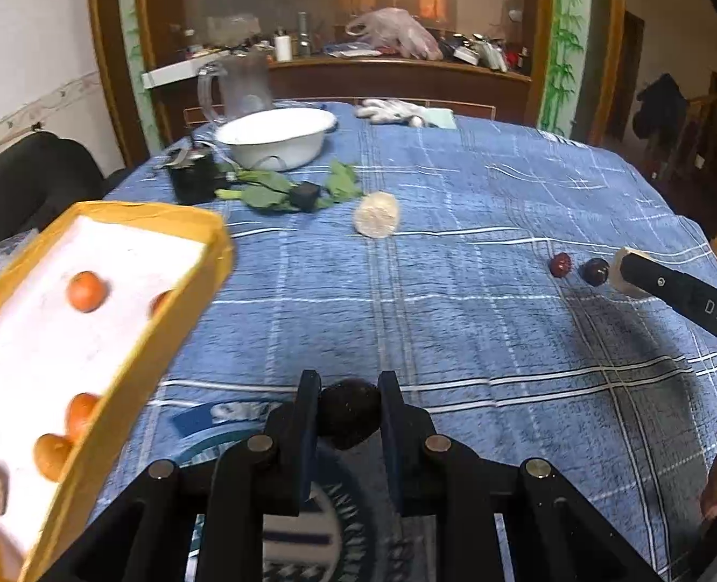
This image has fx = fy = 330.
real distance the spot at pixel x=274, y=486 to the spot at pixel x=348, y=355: 13.5cm
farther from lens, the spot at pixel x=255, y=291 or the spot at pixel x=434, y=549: the spot at pixel x=255, y=291
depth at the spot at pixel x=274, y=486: 6.6cm
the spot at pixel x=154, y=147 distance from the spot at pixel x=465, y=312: 144.8cm
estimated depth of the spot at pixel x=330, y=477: 14.7cm
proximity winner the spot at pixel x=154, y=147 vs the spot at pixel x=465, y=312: the spot at pixel x=465, y=312
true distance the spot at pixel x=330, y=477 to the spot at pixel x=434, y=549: 6.4cm
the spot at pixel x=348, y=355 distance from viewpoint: 20.0cm
